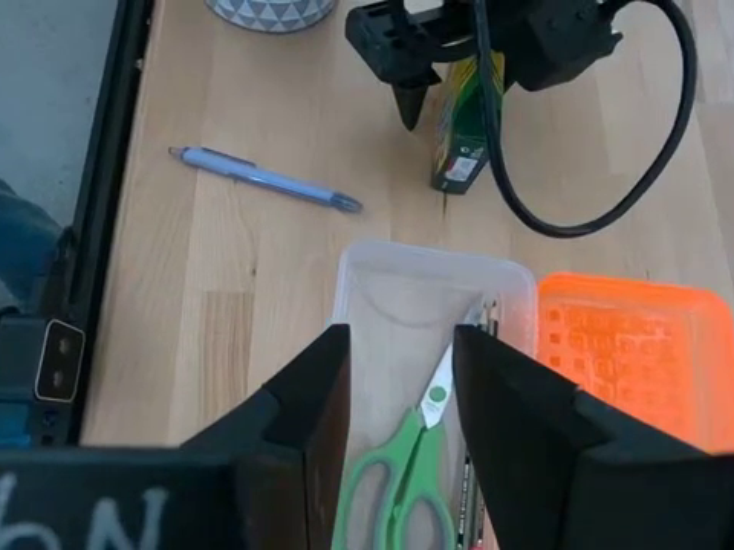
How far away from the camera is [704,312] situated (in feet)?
1.174

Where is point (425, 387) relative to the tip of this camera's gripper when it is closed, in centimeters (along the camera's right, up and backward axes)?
(3.3, -5.7, -22.7)

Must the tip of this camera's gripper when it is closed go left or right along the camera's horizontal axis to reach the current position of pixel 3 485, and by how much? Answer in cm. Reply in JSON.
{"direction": "left", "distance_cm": 3.2}

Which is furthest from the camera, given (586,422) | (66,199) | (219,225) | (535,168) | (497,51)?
(66,199)

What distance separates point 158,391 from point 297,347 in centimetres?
9.1

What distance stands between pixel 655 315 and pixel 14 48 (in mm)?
1516

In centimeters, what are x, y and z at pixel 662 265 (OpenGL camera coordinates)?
(23.7, 0.8, -40.4)

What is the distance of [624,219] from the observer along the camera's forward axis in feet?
1.343

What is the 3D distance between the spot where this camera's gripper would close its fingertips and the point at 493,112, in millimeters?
216

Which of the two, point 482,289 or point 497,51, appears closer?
point 497,51

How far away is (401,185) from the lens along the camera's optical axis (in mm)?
380

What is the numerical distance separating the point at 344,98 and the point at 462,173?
114 millimetres

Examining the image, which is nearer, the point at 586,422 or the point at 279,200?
the point at 586,422

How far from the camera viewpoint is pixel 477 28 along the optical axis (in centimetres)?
27.8

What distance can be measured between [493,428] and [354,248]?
0.252 m

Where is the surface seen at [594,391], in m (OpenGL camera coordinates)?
(0.160, -0.082, -0.354)

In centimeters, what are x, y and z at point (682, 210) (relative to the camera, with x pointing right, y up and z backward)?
(26.5, 5.5, -42.4)

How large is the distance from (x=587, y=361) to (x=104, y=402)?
32.6cm

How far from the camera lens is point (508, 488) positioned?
3.15 inches

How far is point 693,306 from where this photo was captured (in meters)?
0.363

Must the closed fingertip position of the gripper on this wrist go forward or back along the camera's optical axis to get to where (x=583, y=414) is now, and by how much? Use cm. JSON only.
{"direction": "back", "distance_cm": 3.8}

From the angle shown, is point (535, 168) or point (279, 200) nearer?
point (279, 200)

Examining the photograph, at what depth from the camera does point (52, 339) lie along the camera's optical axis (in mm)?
257

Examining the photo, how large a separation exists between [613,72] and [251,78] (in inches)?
12.77

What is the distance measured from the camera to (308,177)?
36.7 centimetres

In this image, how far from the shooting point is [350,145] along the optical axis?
0.381 m

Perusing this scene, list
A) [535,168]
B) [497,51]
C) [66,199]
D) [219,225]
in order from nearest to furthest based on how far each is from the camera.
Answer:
[497,51] → [219,225] → [535,168] → [66,199]
